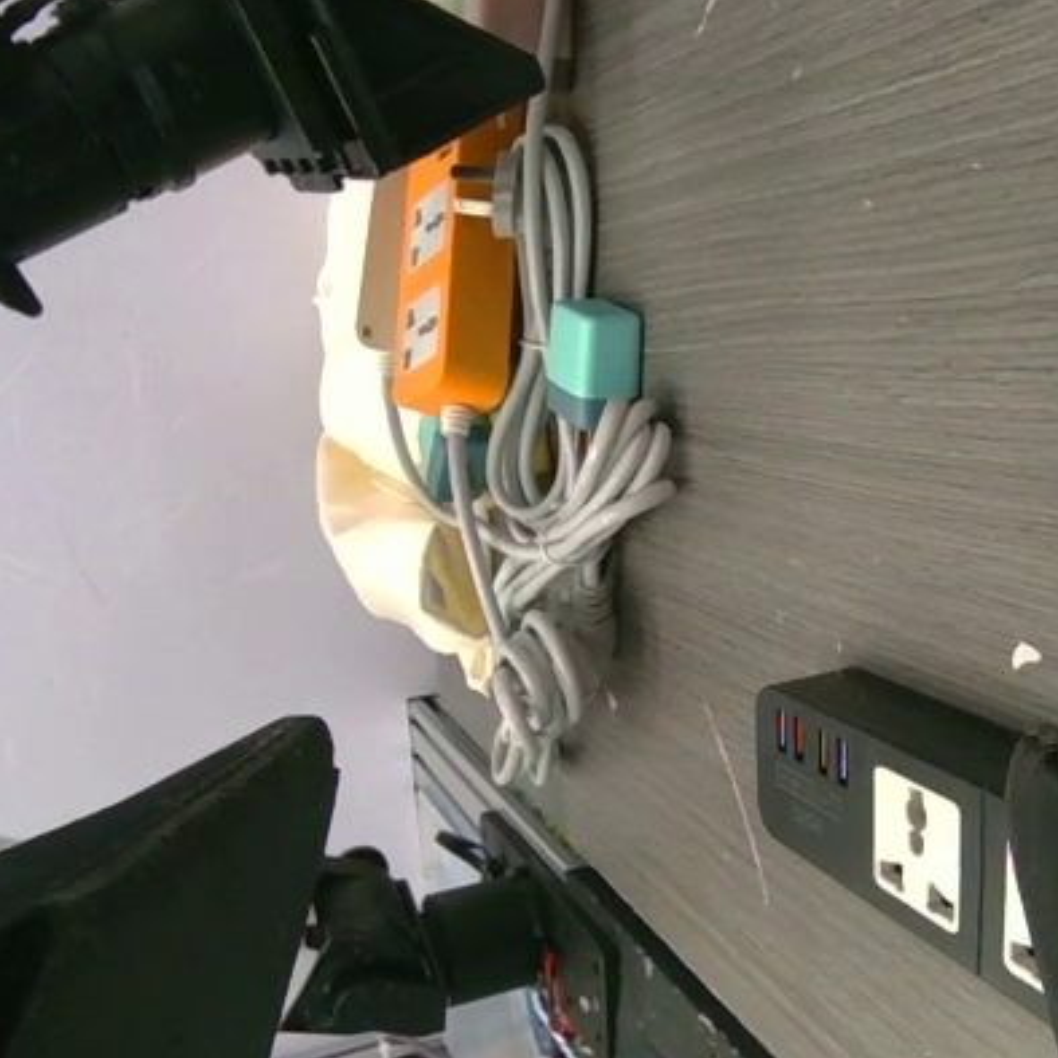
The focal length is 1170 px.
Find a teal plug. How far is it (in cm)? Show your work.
Location: (592, 326)
Edges: (593, 299), (593, 428)
Size in the image = 428 - 299 = 129 px
Real size: about 5.0 cm
Depth = focal length * real size / size in the image = 1170 * 5.0 / 129 = 45.3 cm
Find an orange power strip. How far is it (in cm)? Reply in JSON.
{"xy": [457, 277], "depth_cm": 49.2}
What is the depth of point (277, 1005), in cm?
13.0
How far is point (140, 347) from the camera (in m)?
0.788
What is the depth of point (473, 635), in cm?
66.0
